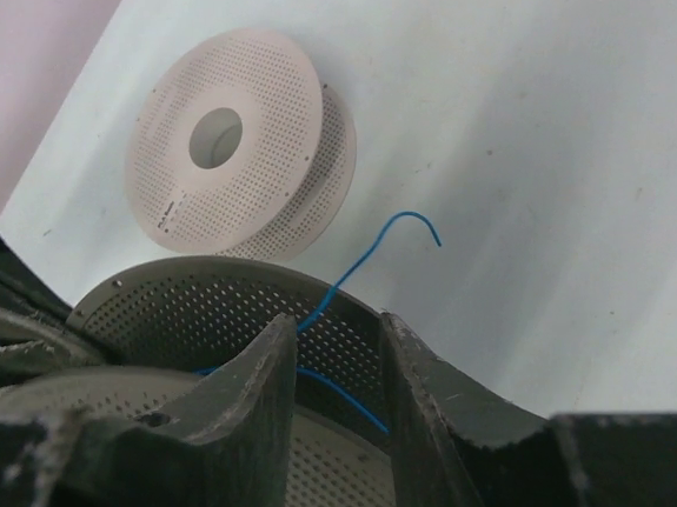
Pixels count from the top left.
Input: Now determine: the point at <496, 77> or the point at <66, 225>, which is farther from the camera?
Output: point at <66, 225>
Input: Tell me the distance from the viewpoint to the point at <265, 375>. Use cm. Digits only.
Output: 9.4
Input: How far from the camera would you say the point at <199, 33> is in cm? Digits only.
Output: 56.1
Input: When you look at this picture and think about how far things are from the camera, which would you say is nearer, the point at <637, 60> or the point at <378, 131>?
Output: point at <637, 60>
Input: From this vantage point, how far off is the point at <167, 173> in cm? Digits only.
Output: 43.4
